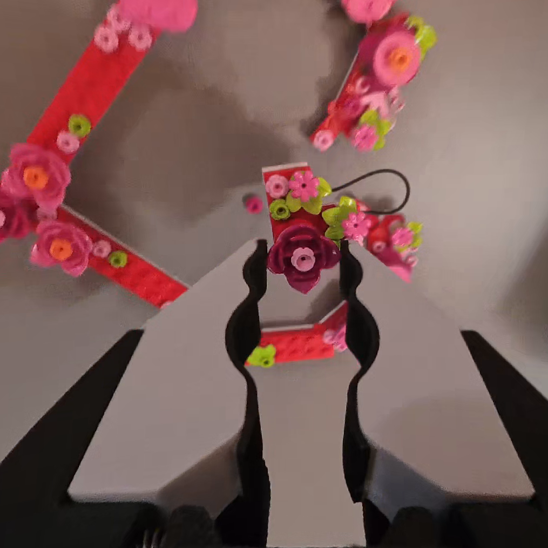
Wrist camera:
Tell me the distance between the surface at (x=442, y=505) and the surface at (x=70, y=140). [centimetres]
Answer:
17.4
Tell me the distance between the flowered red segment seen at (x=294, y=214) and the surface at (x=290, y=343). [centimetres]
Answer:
9.7
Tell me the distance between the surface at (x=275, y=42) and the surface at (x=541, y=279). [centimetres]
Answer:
18.1
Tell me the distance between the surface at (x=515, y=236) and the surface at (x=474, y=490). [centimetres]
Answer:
18.5
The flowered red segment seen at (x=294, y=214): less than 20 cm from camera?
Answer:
yes
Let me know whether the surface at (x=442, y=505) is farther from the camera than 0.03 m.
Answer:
yes
